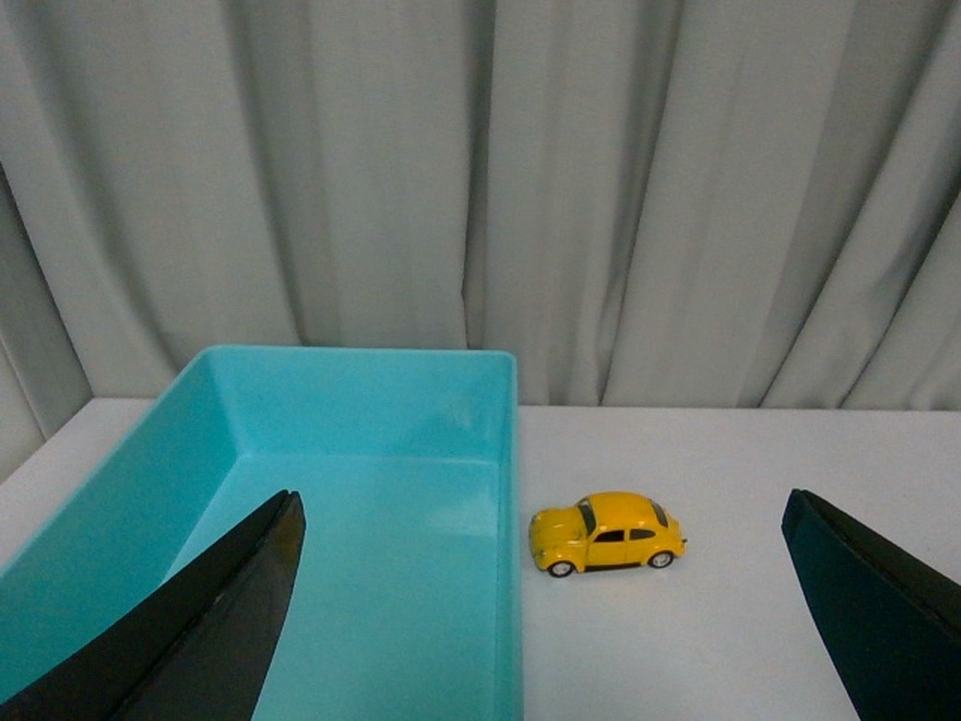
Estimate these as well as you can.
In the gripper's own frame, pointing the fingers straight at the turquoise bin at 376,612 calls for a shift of 0.074 m left and 0.251 m down.
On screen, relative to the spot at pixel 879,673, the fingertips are higher.
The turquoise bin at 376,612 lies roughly 0.313 m from the fingertips.
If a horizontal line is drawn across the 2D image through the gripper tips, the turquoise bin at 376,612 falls below it.
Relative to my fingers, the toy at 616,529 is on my right.
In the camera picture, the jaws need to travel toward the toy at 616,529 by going down.
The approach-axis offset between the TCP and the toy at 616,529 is 0.206 m.
